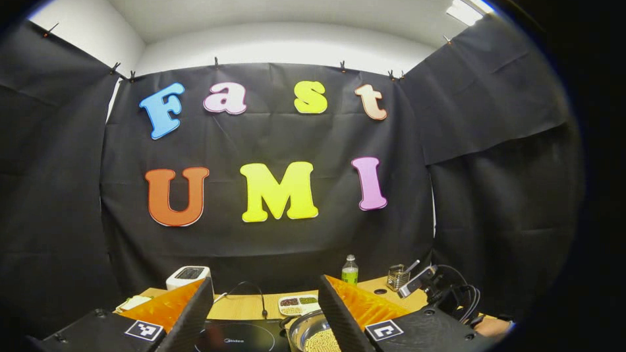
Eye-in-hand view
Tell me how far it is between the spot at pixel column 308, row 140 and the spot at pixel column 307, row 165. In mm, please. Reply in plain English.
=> They're about 147 millimeters apart.
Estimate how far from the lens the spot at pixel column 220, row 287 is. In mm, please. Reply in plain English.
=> The depth is 737 millimeters.
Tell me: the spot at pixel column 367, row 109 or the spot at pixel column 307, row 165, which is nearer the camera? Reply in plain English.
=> It's the spot at pixel column 307, row 165.
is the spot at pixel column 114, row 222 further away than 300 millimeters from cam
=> Yes
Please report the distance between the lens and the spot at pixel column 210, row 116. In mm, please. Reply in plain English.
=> Its depth is about 934 millimeters.
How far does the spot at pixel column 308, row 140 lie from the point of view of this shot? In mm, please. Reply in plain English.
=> Roughly 1033 millimeters.
